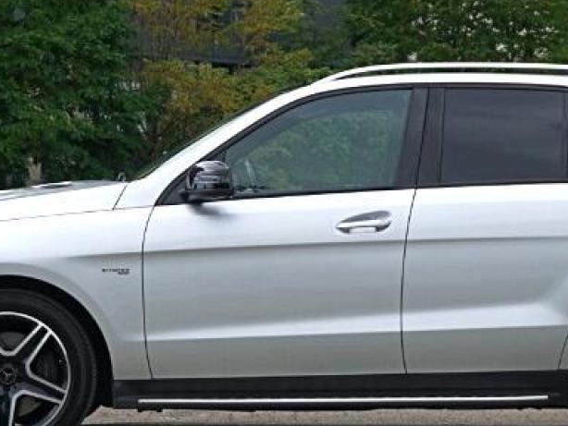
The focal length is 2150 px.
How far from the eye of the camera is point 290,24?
185ft

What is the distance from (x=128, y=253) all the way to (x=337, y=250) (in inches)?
35.1

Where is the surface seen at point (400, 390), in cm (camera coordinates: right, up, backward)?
(50, -76, -917)

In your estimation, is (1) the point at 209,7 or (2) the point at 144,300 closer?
(2) the point at 144,300

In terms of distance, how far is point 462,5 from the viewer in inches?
2265

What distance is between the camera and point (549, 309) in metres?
9.15

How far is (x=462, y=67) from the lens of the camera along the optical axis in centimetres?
971

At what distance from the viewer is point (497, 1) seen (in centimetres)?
5718

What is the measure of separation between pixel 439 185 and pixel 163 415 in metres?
2.64

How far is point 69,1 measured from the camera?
48608mm

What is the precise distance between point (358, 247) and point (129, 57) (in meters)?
42.6

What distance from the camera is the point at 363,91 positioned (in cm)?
947

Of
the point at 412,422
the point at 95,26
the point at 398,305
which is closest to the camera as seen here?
the point at 398,305

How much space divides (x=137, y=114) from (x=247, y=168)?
136ft

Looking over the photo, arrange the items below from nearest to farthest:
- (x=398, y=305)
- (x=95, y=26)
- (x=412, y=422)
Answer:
(x=398, y=305) → (x=412, y=422) → (x=95, y=26)

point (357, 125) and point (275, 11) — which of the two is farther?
point (275, 11)

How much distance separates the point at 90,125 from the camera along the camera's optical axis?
4806 cm

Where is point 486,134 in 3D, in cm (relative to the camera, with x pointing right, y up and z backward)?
(89, 34, -939)

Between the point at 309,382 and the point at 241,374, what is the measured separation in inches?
11.4

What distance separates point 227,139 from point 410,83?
86cm

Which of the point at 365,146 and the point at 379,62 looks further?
the point at 379,62

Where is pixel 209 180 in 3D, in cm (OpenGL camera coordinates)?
(-32, 14, -914)

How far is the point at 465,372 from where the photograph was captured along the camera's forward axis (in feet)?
30.1
